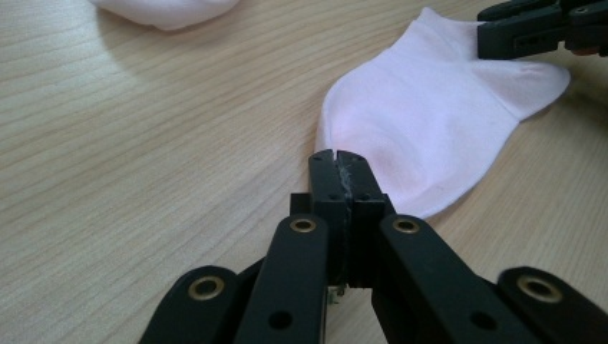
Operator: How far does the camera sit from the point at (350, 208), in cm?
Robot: Close to 7.6 cm.
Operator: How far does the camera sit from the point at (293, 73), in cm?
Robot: Close to 15.2 cm.
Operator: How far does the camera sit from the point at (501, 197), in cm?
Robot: Close to 14.4 cm.
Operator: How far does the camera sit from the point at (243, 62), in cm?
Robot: Close to 14.8 cm.
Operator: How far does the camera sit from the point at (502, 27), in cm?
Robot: Close to 17.6 cm.
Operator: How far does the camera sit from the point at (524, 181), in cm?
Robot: Close to 15.3 cm.
